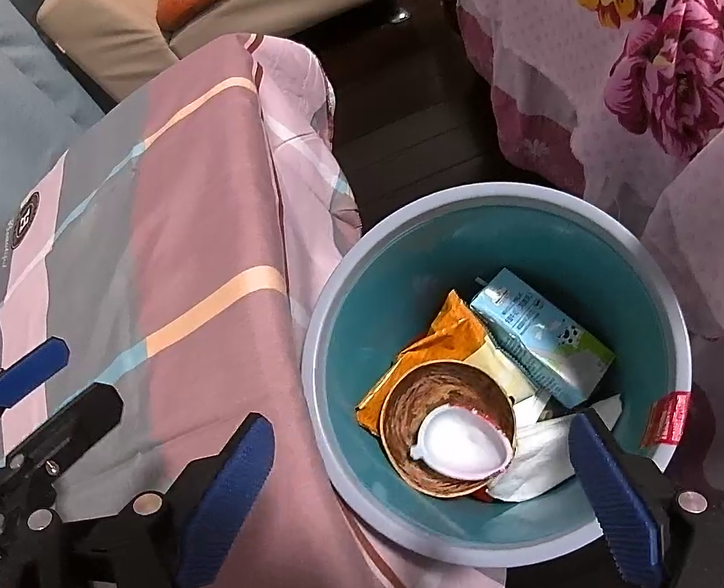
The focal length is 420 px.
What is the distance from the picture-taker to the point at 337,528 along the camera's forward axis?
0.18 meters

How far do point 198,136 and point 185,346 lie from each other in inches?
6.89

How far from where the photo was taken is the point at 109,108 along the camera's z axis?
3.189 feet

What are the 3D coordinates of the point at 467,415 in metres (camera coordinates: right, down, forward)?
(0.079, 0.093, 0.306)

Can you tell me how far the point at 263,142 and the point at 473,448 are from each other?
28.4 centimetres

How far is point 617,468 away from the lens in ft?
0.24

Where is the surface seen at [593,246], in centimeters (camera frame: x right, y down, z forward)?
(14.8, -3.2, 24.2)

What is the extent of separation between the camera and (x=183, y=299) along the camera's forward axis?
0.25m

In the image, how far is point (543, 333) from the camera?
1.003ft

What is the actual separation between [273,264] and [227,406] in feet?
0.28

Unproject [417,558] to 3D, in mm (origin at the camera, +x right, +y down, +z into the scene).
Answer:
(31, 170, 233)

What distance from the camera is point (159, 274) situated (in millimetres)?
266

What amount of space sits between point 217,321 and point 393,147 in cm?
78.1

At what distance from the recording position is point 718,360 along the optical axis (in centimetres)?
24.2

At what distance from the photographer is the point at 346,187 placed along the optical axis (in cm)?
49.3

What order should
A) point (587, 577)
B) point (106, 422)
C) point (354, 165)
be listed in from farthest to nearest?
point (354, 165) > point (587, 577) > point (106, 422)

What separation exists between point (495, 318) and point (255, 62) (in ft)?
1.11

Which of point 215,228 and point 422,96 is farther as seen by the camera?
point 422,96

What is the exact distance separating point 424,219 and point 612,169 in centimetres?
15.5

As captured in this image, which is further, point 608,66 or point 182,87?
point 182,87

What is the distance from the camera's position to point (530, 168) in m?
0.52

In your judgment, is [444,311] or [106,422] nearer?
[106,422]

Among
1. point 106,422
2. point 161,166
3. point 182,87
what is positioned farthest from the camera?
point 182,87
